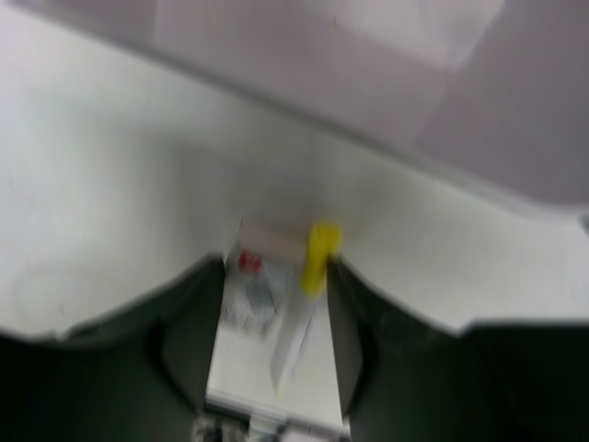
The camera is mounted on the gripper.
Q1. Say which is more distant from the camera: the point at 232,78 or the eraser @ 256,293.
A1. The eraser @ 256,293

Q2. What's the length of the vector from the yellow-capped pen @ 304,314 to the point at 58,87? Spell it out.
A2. Thirteen centimetres

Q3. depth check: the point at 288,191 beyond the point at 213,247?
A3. No

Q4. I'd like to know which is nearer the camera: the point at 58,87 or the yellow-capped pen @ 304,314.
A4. The point at 58,87

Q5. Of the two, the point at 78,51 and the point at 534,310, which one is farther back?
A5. The point at 534,310

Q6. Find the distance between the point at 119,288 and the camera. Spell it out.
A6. Nineteen centimetres

